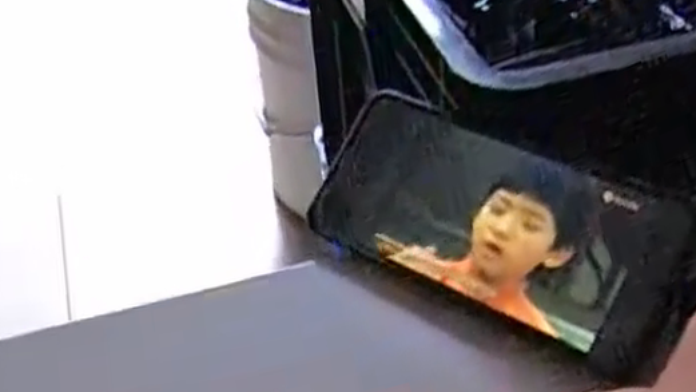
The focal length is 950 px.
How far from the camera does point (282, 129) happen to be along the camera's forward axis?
125.1 cm

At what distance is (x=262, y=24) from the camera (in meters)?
1.150

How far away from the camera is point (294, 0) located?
1.102 meters

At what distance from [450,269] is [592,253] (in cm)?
6.2

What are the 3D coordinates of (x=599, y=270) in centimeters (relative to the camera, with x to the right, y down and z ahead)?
(10.4, 3.1, 39.9)

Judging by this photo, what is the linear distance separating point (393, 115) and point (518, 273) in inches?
4.21

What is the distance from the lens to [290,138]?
1.259 meters

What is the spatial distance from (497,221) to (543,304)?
1.65 inches

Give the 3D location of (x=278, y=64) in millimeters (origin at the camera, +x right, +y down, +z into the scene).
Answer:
(-87, -164, 1175)

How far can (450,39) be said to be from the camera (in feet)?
1.528

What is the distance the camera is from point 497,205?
0.424 metres

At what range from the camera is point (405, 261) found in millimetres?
434

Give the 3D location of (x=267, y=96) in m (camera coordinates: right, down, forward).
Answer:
(-0.105, -0.129, 1.228)

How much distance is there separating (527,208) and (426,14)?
0.421 ft

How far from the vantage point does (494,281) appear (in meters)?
0.414

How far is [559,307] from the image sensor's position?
403 millimetres
